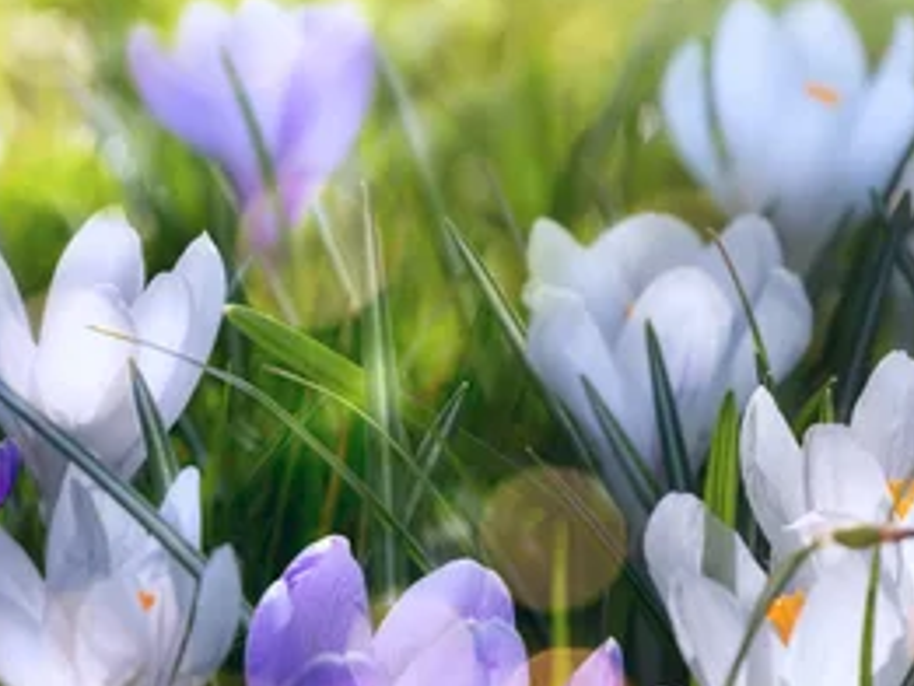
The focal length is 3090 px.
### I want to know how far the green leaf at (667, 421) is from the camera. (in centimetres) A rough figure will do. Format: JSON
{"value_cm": 52}

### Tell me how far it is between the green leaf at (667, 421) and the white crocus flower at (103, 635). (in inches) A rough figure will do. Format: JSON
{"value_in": 5}

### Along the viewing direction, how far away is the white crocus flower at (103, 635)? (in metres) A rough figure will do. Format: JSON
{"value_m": 0.43}

